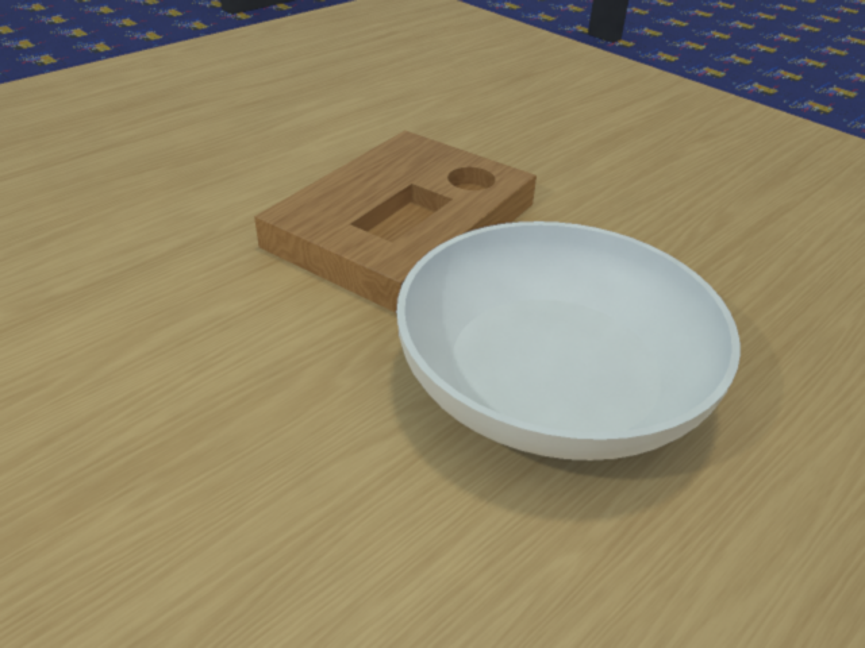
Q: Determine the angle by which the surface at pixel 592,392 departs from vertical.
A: 90°
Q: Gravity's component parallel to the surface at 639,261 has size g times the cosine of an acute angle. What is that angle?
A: 12°
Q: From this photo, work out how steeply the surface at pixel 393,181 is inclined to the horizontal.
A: 0°
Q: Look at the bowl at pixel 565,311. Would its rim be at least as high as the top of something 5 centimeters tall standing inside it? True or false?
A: false
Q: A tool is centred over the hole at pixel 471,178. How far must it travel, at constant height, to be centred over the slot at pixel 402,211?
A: 5 centimeters
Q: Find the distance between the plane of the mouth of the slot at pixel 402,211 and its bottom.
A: 1 centimeter
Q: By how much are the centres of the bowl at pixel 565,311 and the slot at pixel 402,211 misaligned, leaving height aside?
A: 11 centimeters
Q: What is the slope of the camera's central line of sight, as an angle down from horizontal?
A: 40°
